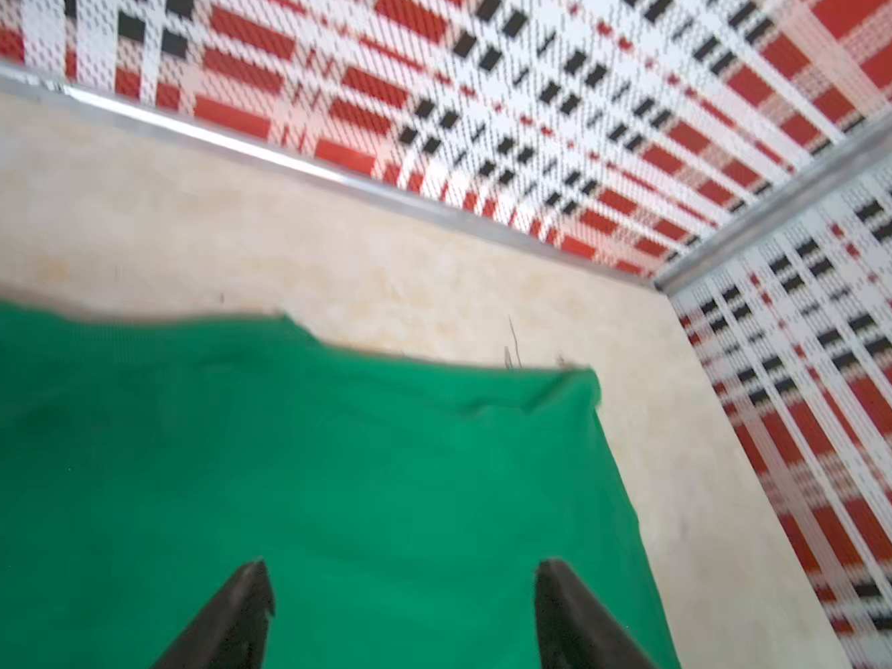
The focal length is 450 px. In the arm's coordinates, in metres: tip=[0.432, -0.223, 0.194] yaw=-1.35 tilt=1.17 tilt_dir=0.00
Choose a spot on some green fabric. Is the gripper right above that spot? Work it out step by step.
Green fabric: at (40, 473)
Going straight down, the gripper lands at: (217, 655)
Offset right in the picture ≈ -0.100 m
Offset up in the picture ≈ 0.066 m
Picture right, in the arm's axes = (cos(yaw), sin(yaw)) = (cos(-1.35), sin(-1.35)) = (0.219, -0.976)
Picture up, in the arm's axes = (-sin(yaw), cos(yaw)) = (0.976, 0.219)
Move = offset right · picture right + offset up · picture up = -0.100 · (0.219, -0.976) + 0.066 · (0.976, 0.219) = (0.043, 0.112) m
Goal = tip + move = (0.432, -0.223) + (0.043, 0.112) = (0.475, -0.111) m
Distance to move = √(0.043² + 0.112²) = 0.120 m
Lined up (within 0.02 m)? 0.120 ≥ 0.02, so no
